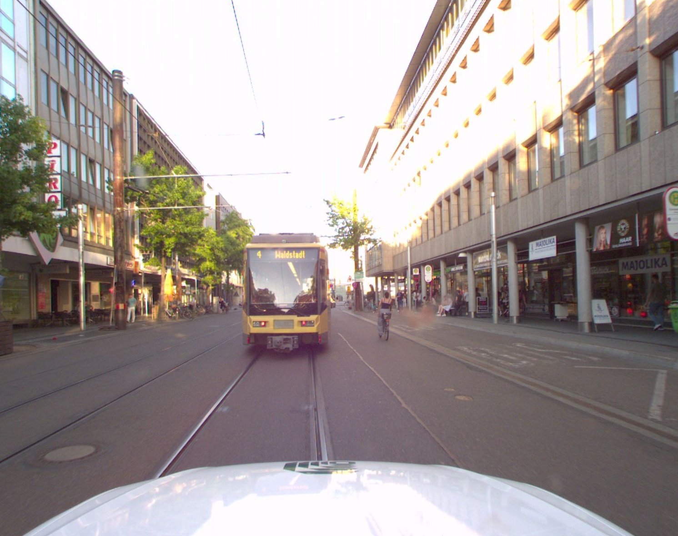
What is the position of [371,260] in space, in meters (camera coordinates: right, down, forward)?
(3.97, -0.85, 56.65)

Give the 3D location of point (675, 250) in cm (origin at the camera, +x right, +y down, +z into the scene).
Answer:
(1129, -55, 1569)

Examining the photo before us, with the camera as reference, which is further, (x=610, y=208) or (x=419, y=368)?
(x=610, y=208)

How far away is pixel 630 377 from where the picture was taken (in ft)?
26.4

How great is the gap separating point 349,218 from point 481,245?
20.9 metres

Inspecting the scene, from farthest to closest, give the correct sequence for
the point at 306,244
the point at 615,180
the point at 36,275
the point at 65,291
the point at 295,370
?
the point at 65,291 → the point at 36,275 → the point at 615,180 → the point at 306,244 → the point at 295,370

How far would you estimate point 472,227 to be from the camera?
24.3 meters

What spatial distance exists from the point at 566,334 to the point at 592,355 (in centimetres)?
405

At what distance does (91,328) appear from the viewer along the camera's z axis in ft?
70.9

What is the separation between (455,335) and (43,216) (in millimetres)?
15671

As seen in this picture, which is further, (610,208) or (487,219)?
(487,219)

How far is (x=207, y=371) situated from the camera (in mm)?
9092

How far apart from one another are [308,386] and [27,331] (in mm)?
18833

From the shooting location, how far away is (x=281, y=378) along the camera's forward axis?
817 cm

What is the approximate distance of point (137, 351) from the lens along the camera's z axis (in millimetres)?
12981

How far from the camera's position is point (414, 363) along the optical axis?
10.1 m

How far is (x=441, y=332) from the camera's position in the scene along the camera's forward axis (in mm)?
18190

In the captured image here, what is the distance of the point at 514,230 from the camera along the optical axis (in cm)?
1957

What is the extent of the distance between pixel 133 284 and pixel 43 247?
1640 cm

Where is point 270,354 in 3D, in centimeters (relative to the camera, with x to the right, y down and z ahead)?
(-189, 233, 1173)

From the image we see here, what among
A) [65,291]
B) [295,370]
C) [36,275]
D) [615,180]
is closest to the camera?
[295,370]

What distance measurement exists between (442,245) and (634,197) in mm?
16894
